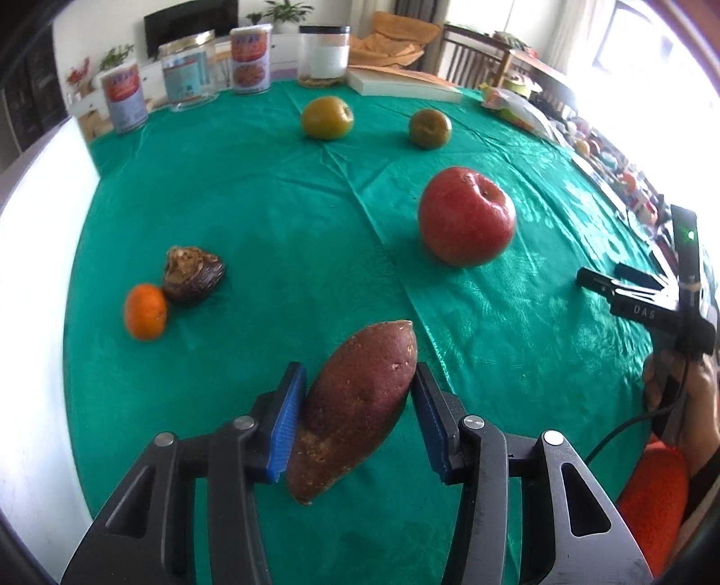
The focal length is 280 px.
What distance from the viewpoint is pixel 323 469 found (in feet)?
0.291

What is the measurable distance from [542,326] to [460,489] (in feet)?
0.423

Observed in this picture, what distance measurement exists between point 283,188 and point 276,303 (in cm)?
10.6

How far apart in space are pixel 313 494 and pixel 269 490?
1.33 inches

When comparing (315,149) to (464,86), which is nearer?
(315,149)

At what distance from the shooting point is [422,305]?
6.58 inches

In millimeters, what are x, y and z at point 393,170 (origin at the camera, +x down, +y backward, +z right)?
(-119, -239, 35)

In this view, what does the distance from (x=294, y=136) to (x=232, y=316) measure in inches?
8.33

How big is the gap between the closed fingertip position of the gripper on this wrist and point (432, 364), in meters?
0.046

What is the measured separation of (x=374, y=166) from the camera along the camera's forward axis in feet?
0.780

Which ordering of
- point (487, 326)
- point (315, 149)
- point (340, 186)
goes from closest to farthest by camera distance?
1. point (487, 326)
2. point (340, 186)
3. point (315, 149)

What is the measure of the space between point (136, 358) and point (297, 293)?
111mm

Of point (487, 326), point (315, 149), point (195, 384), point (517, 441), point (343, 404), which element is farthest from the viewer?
point (315, 149)

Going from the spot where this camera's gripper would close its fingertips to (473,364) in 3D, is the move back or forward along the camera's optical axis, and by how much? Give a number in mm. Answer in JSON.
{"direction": "forward", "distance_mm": 20}

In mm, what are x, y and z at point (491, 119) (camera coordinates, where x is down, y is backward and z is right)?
(-328, -390, 249)

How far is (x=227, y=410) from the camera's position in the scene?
0.399 feet

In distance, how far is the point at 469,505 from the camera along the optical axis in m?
0.046

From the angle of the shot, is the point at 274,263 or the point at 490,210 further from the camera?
the point at 274,263

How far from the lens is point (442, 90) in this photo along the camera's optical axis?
1.236 ft

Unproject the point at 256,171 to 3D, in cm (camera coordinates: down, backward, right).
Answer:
(-11.1, -21.7, -8.9)

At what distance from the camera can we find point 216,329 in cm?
14.3

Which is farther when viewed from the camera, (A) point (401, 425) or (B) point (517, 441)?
(A) point (401, 425)

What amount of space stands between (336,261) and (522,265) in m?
0.152

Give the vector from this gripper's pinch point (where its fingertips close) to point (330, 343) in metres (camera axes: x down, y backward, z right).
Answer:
(-0.010, -0.017, -0.014)

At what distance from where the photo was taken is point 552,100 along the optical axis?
1.795 m

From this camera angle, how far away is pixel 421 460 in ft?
0.395

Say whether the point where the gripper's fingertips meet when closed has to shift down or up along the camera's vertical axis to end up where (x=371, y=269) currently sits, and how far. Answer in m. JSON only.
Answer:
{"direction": "up", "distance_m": 0.052}
